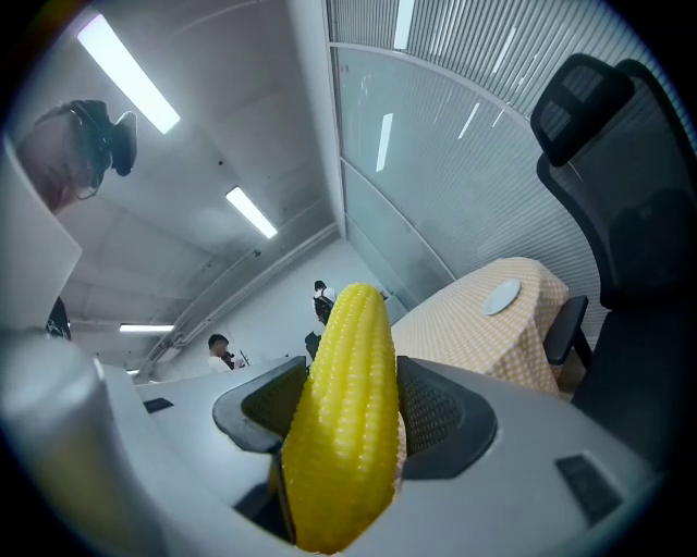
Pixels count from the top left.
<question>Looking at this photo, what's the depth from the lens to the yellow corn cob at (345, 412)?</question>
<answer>2.5 inches</answer>
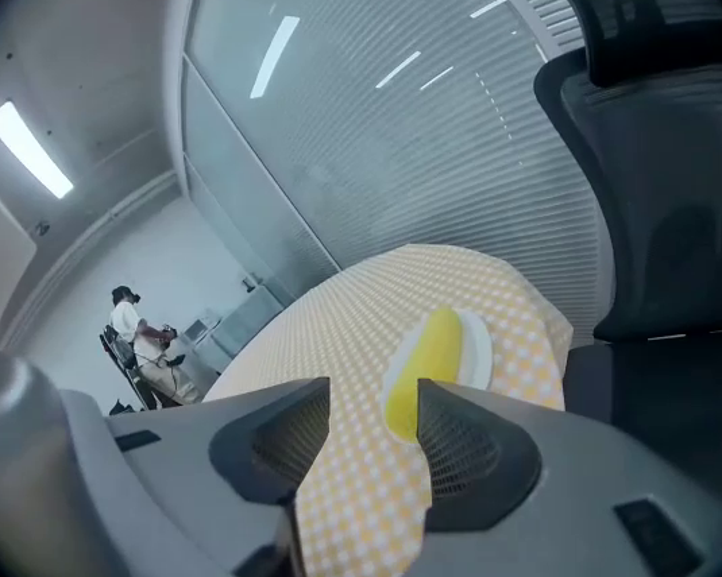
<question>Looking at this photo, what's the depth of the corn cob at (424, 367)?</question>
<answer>7.7 inches</answer>
